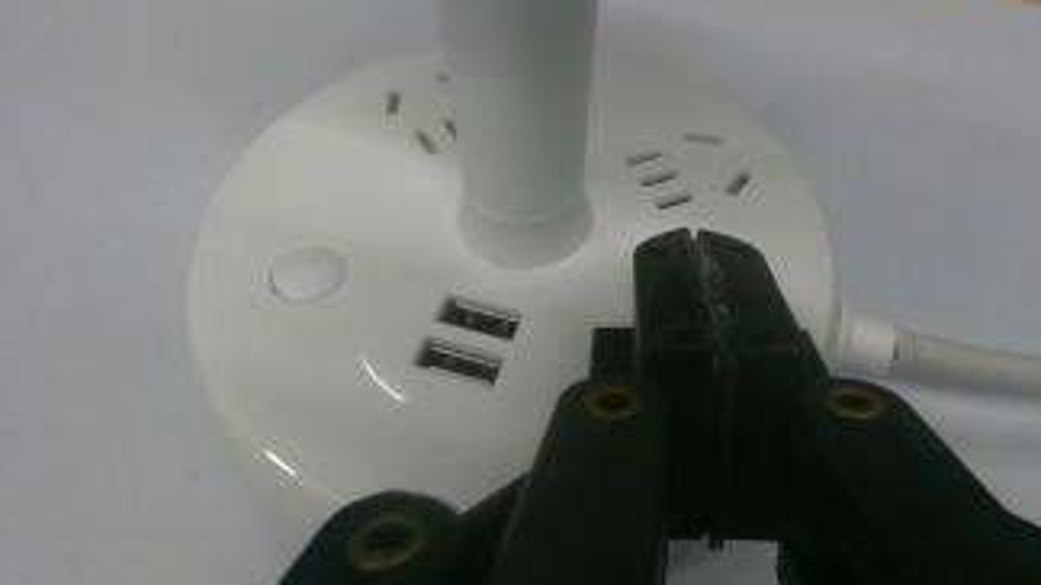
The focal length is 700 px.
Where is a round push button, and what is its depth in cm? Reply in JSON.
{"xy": [310, 271], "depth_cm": 11.8}
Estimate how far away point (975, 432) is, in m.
0.15
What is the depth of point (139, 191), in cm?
16.4
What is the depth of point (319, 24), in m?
0.21
